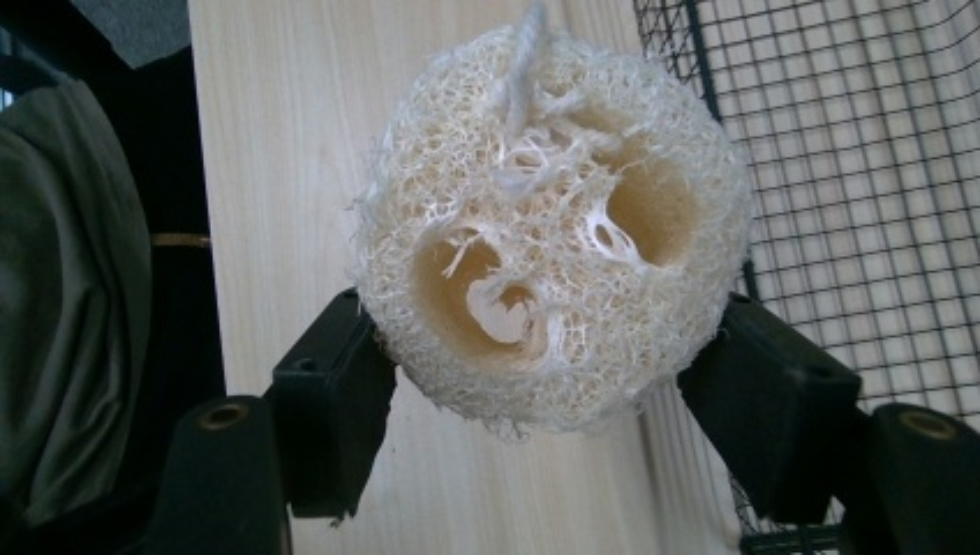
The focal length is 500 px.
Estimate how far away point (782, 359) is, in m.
0.070
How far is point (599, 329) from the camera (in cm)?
7.3
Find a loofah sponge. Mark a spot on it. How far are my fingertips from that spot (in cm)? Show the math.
Where the fingertips would meet: at (528, 306), depth ~ 11.2 cm
Loofah sponge: at (553, 234), depth ~ 7.3 cm
Ahead = object depth - fingertip depth = 7.3 - 11.2 = -3.9 cm
Right of the fingertips ~ 0.1 cm
Down from the fingertips ~ -1.3 cm
Straight-line distance = sqrt(ahead**2 + right**2 + down**2) = sqrt((-3.9)**2 + 0.1**2 + (-1.3)**2) = 4.1 cm
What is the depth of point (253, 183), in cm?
27.2
